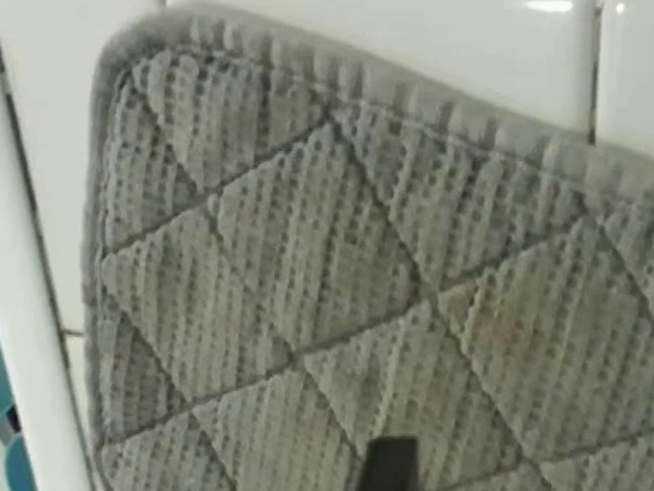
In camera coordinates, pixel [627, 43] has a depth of 210 mm.
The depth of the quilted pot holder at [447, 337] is 250 mm.
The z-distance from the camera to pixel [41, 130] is 314 mm.
